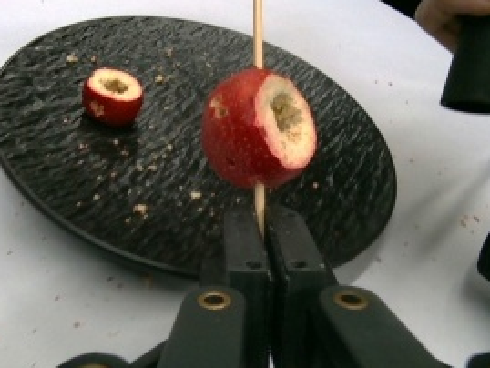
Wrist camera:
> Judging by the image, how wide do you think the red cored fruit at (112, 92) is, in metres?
0.027 m wide.
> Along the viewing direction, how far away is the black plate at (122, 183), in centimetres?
That's 17.5 cm.
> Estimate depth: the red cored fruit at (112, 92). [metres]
Its depth is about 0.190 m.
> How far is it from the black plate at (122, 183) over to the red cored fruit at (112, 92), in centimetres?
About 4.9 cm apart.
